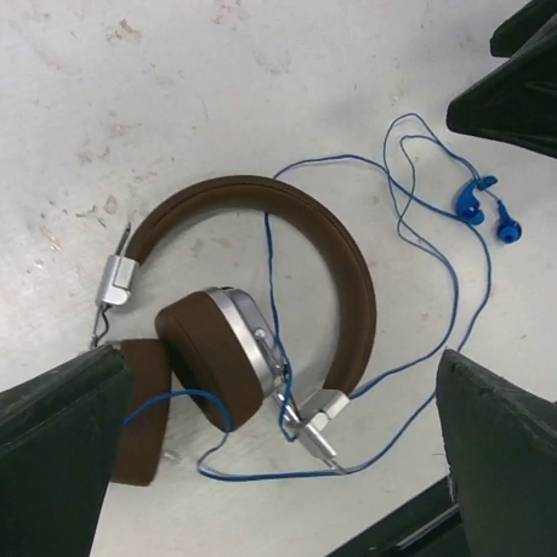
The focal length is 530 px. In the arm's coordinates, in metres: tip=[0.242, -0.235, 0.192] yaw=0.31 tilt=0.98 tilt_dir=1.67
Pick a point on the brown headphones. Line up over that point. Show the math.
Brown headphones: pixel (214, 345)
Where the gripper would land: (220, 346)
Error right in the image ≈ -0.004 m
Error up in the image ≈ 0.001 m
Image right, in the arm's axes = (cos(yaw), sin(yaw)) = (cos(0.31), sin(0.31)) = (0.952, 0.305)
Image up, in the arm's axes = (-sin(yaw), cos(yaw)) = (-0.305, 0.952)
Move = error right × image right + error up × image up = -0.004 × (0.952, 0.305) + 0.001 × (-0.305, 0.952) = (-0.004, 0.000) m
New position = tip + move = (0.242, -0.235) + (-0.004, 0.000) = (0.238, -0.235) m
Distance to move = √((-0.004)² + 0.000²) = 0.004 m
Lined up to begin with (within 0.02 m)? 0.004 < 0.02, so yes
